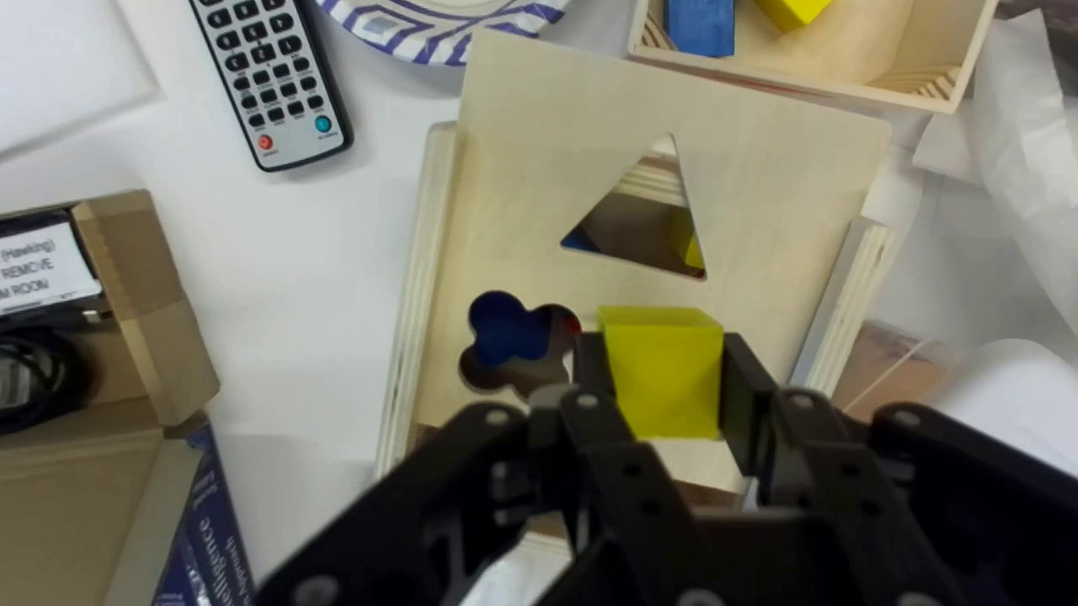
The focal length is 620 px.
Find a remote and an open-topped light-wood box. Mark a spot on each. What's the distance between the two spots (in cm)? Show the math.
Remote: at (279, 82), depth ~ 28.8 cm
Open-topped light-wood box: at (885, 51), depth ~ 28.9 cm
Offset in the image plane ~ 28.3 cm
Depth offset = 28.9 - 28.8 = 0.1 cm
Distance = sqrt(offset in the image plane**2 + depth offset**2) = sqrt(28.3**2 + 0.1**2) = 28.3 cm
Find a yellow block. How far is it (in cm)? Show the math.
Location: (664, 339)
Edges: (611, 372), (719, 372)
Size in the image = 719 - 611 = 108 px
True size ~ 2.6 cm
Depth = focal length * true size / size in the image = 620 * 2.6 / 108 = 14.9 cm
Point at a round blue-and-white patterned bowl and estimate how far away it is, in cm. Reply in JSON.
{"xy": [421, 30], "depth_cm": 27.0}
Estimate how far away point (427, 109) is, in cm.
30.8
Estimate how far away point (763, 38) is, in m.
0.29
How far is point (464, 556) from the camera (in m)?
0.11
